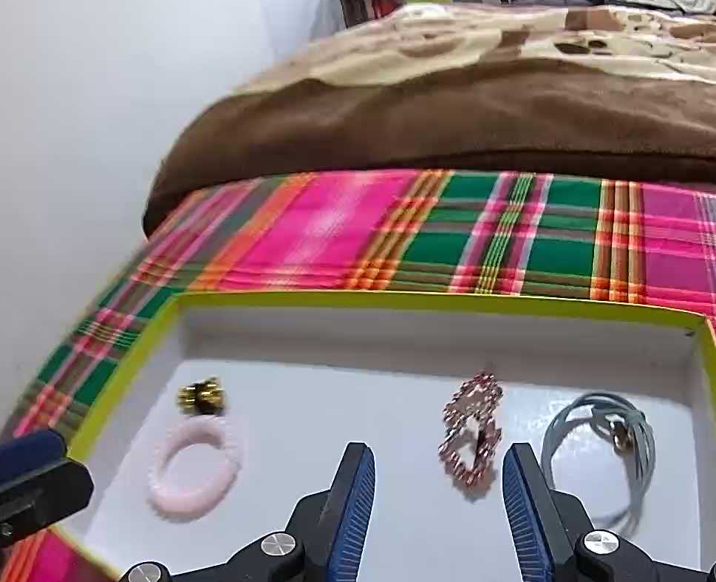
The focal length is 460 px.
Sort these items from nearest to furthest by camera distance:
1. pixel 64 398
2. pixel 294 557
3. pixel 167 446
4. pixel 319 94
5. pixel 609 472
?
pixel 294 557 < pixel 609 472 < pixel 167 446 < pixel 64 398 < pixel 319 94

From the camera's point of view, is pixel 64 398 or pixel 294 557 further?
pixel 64 398

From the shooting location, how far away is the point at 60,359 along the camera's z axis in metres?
0.313

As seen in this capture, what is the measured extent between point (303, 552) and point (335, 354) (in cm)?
15.3

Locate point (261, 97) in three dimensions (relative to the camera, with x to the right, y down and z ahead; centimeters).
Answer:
(-19.2, -36.7, 80.1)

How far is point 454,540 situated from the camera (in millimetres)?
142

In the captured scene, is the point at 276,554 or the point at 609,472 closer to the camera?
the point at 276,554

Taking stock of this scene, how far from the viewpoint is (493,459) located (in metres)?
0.162

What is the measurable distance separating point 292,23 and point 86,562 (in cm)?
240.8

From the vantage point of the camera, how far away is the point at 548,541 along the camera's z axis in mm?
71

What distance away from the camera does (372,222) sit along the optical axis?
32.0 centimetres

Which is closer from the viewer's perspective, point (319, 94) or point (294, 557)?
point (294, 557)

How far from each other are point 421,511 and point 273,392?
100 millimetres

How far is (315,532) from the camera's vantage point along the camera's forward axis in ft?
0.269

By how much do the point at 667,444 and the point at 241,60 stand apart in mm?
2099

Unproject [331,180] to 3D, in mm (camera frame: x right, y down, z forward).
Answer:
(-25, -98, 394)

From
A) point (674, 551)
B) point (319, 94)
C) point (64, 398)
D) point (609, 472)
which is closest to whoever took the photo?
point (674, 551)

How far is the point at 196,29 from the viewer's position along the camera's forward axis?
1.550 metres

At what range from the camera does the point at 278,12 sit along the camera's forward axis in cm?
193.7

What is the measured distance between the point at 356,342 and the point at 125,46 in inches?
64.80

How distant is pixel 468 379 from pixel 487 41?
36.45 inches

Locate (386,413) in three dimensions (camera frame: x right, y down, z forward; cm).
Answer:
(1.2, 5.3, 19.4)

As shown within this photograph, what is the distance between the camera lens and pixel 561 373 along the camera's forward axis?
180 millimetres
